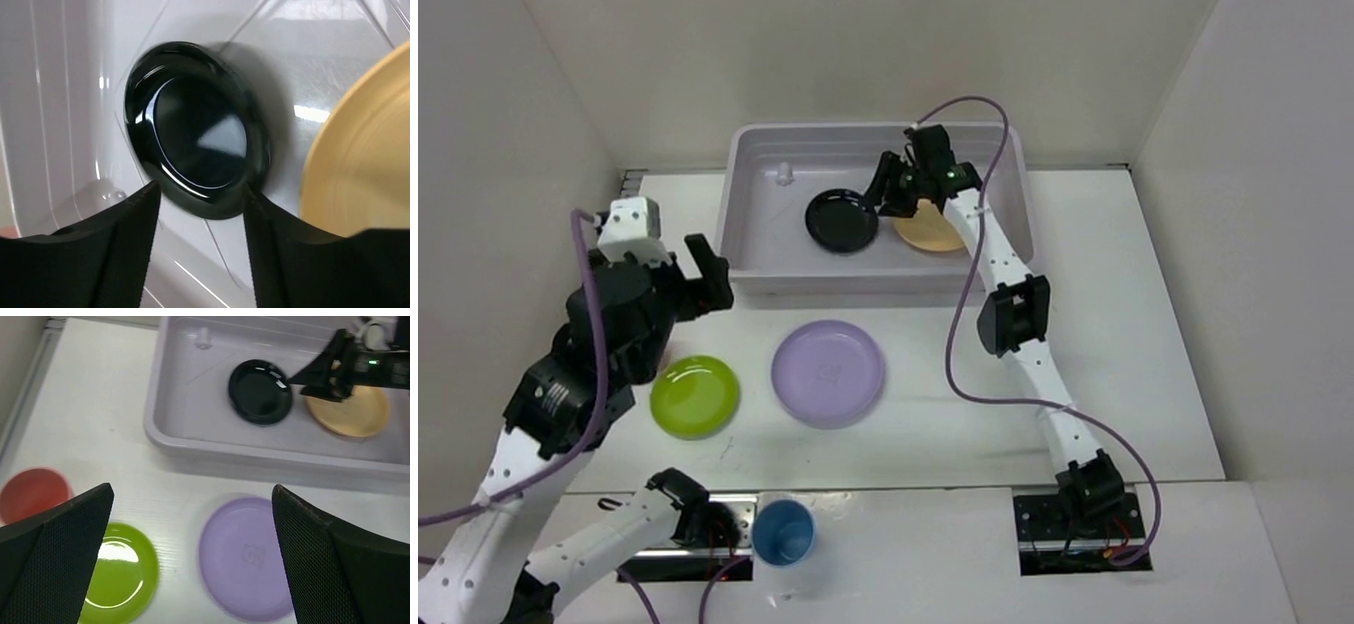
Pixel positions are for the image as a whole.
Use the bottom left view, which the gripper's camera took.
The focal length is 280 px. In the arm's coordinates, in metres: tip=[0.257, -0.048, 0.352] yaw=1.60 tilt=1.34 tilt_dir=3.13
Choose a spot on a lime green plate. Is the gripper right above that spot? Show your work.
Lime green plate: at (118, 575)
Spot straight below the gripper: (163, 557)
Gap right in the picture ≈ -0.070 m
Gap up in the picture ≈ -0.027 m
Picture right, in the arm's axes = (cos(yaw), sin(yaw)) = (cos(1.60), sin(1.60)) = (-0.029, 1.000)
Picture up, in the arm's axes = (-sin(yaw), cos(yaw)) = (-1.000, -0.029)
Move = gap right × picture right + gap up × picture up = -0.070 × (-0.029, 1.000) + (-0.027) × (-1.000, -0.029) = (0.029, -0.069) m
New position = tip + move = (0.257, -0.048) + (0.029, -0.069) = (0.286, -0.117) m
Distance to move = √(0.029² + (-0.069)²) = 0.075 m
Lined up (within 0.02 m)? 0.075 ≥ 0.02, so no
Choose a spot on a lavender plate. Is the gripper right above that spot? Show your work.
Lavender plate: at (248, 556)
Spot straight below the gripper: (163, 557)
Gap right in the picture ≈ 0.141 m
Gap up in the picture ≈ 0.006 m
Picture right, in the arm's axes = (cos(yaw), sin(yaw)) = (cos(1.60), sin(1.60)) = (-0.029, 1.000)
Picture up, in the arm's axes = (-sin(yaw), cos(yaw)) = (-1.000, -0.029)
Move = gap right × picture right + gap up × picture up = 0.141 × (-0.029, 1.000) + 0.006 × (-1.000, -0.029) = (-0.010, 0.141) m
New position = tip + move = (0.257, -0.048) + (-0.010, 0.141) = (0.247, 0.093) m
Distance to move = √((-0.010)² + 0.141²) = 0.141 m
Lined up (within 0.02 m)? 0.141 ≥ 0.02, so no
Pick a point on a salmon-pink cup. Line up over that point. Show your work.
Salmon-pink cup: at (33, 495)
Spot straight below the gripper: (163, 557)
Gap right in the picture ≈ -0.195 m
Gap up in the picture ≈ 0.072 m
Picture right, in the arm's axes = (cos(yaw), sin(yaw)) = (cos(1.60), sin(1.60)) = (-0.029, 1.000)
Picture up, in the arm's axes = (-sin(yaw), cos(yaw)) = (-1.000, -0.029)
Move = gap right × picture right + gap up × picture up = -0.195 × (-0.029, 1.000) + 0.072 × (-1.000, -0.029) = (-0.066, -0.197) m
New position = tip + move = (0.257, -0.048) + (-0.066, -0.197) = (0.191, -0.245) m
Distance to move = √((-0.066)² + (-0.197)²) = 0.208 m
Lined up before moving (within 0.02 m)? 0.208 ≥ 0.02, so no
